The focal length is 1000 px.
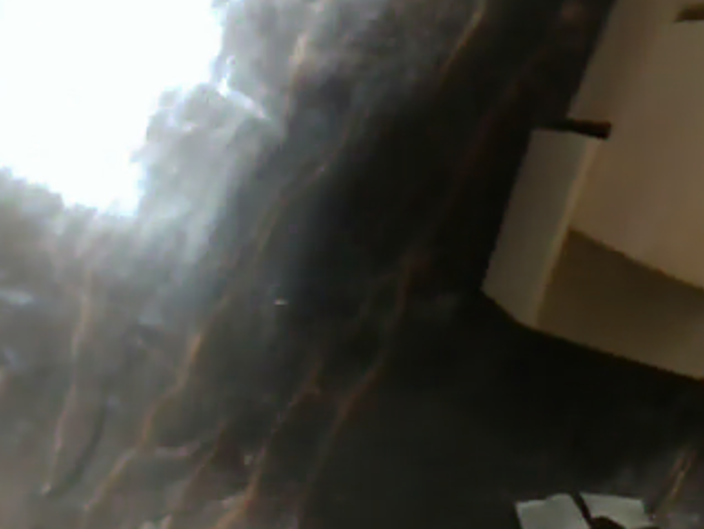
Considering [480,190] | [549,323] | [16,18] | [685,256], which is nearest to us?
[685,256]

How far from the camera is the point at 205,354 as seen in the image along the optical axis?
0.281 meters

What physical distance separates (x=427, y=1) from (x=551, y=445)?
0.438 feet

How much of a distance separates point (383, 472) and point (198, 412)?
5.6cm

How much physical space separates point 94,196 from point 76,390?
0.053 meters

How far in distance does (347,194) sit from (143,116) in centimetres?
5.7

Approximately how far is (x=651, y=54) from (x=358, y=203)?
89 millimetres

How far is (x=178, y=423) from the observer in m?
0.283

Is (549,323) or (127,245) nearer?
(549,323)

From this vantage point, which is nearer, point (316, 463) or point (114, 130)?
point (114, 130)

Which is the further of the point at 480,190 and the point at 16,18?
the point at 480,190

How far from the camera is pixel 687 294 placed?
0.789 ft

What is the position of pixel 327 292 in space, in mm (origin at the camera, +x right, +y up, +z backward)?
(-7, -8, -282)

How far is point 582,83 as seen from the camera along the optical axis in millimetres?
276

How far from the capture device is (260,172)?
0.274 metres

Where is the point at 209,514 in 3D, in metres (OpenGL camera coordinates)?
(-0.041, -0.072, -0.289)

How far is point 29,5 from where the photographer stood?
260mm

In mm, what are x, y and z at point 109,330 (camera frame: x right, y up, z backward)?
(-66, -18, -276)

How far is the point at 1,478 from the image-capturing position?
0.280m

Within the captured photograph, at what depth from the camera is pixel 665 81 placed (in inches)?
8.46

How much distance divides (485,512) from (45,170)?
158mm

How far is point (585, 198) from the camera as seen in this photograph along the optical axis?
0.232m

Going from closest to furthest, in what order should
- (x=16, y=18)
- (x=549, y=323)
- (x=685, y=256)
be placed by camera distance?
(x=685, y=256) → (x=549, y=323) → (x=16, y=18)
